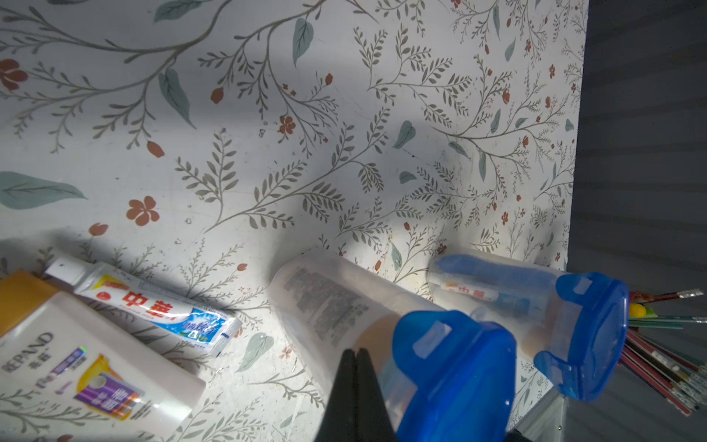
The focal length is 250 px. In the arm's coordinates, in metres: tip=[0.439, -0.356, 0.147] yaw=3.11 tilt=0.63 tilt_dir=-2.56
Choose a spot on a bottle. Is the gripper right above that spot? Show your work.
Bottle: pixel (70, 355)
Going straight down, the gripper lands at: (279, 276)
Gap right in the picture ≈ -0.110 m
Gap up in the picture ≈ -0.017 m
Picture right, in the arm's axes = (cos(yaw), sin(yaw)) = (cos(3.11), sin(3.11)) = (-1.000, 0.032)
Picture up, in the arm's axes = (-sin(yaw), cos(yaw)) = (-0.032, -1.000)
Move = gap right × picture right + gap up × picture up = -0.110 × (-1.000, 0.032) + (-0.017) × (-0.032, -1.000) = (0.111, 0.013) m
Target = tip + move = (0.439, -0.356) + (0.111, 0.013) = (0.550, -0.343) m
Length of the move = √(0.111² + 0.013²) = 0.112 m
Lined up (within 0.02 m)? 0.112 ≥ 0.02, so no
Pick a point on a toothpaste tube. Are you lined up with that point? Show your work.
Toothpaste tube: pixel (200, 324)
Going straight down, the gripper lands at: (279, 276)
Gap right in the picture ≈ -0.053 m
Gap up in the picture ≈ -0.025 m
Picture right, in the arm's axes = (cos(yaw), sin(yaw)) = (cos(3.11), sin(3.11)) = (-1.000, 0.032)
Picture up, in the arm's axes = (-sin(yaw), cos(yaw)) = (-0.032, -1.000)
Move = gap right × picture right + gap up × picture up = -0.053 × (-1.000, 0.032) + (-0.025) × (-0.032, -1.000) = (0.054, 0.023) m
Target = tip + move = (0.439, -0.356) + (0.054, 0.023) = (0.493, -0.333) m
Length of the move = √(0.054² + 0.023²) = 0.059 m
Lined up (within 0.02 m)? 0.059 ≥ 0.02, so no
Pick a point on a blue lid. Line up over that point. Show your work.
Blue lid: pixel (580, 375)
Going straight down, the gripper lands at: (279, 276)
Gap right in the picture ≈ 0.166 m
Gap up in the picture ≈ -0.055 m
Picture right, in the arm's axes = (cos(yaw), sin(yaw)) = (cos(3.11), sin(3.11)) = (-1.000, 0.032)
Picture up, in the arm's axes = (-sin(yaw), cos(yaw)) = (-0.032, -1.000)
Move = gap right × picture right + gap up × picture up = 0.166 × (-1.000, 0.032) + (-0.055) × (-0.032, -1.000) = (-0.164, 0.060) m
Target = tip + move = (0.439, -0.356) + (-0.164, 0.060) = (0.275, -0.296) m
Length of the move = √((-0.164)² + 0.060²) = 0.175 m
Lined up to begin with (within 0.02 m)? 0.175 ≥ 0.02, so no
